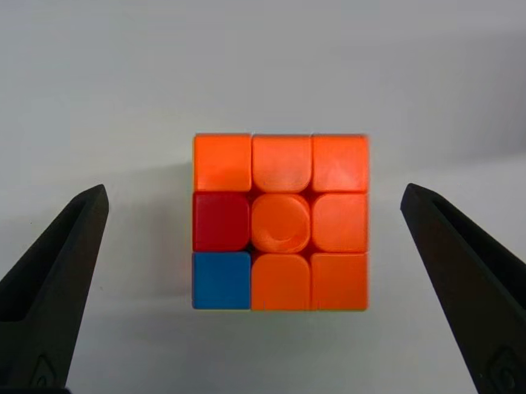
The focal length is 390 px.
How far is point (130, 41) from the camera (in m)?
0.190
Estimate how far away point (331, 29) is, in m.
0.191
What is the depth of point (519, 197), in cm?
18.8
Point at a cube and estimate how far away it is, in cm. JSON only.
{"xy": [280, 220], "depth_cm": 10.7}
